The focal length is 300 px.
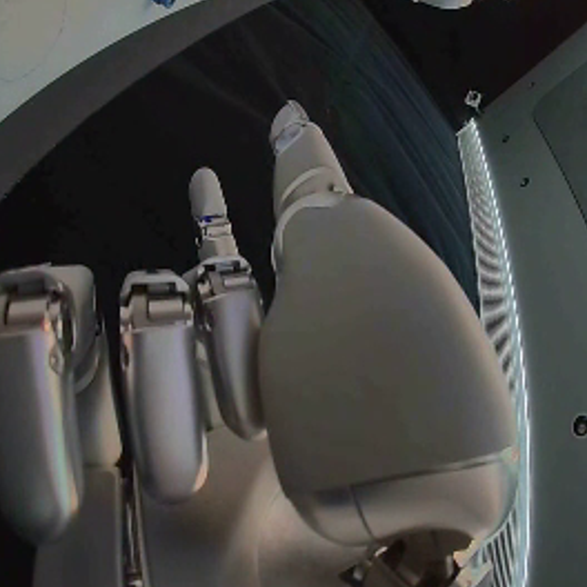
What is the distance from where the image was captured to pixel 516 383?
1.213 metres

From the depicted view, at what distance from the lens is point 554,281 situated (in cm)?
125.2

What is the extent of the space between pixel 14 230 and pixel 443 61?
3270 millimetres

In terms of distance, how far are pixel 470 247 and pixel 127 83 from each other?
2168mm

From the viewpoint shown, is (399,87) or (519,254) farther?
(399,87)

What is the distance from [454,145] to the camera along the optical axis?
2485mm

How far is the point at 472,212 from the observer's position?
2037 mm

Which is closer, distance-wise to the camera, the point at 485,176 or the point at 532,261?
the point at 532,261

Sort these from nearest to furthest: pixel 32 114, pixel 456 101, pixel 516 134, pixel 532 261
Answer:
pixel 32 114, pixel 532 261, pixel 516 134, pixel 456 101

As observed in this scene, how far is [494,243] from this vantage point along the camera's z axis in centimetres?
172.6

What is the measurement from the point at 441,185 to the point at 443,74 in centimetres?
134.4

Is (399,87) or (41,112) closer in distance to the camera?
(41,112)

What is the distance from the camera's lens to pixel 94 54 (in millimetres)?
209

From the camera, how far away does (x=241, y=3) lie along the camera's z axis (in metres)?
0.440

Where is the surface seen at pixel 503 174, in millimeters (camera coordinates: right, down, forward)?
(1639, -685, 1913)

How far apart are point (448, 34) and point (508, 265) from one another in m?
1.950

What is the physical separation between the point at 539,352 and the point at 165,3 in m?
1.712

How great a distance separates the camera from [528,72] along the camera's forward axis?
2.108 meters

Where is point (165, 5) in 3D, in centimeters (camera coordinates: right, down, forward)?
(-12.3, -21.7, 21.4)

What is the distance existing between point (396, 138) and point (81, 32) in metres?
1.710

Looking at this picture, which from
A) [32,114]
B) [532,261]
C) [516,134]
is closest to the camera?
[32,114]

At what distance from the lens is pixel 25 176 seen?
0.702 ft

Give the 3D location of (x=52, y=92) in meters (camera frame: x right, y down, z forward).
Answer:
(-0.216, -0.136, 0.188)
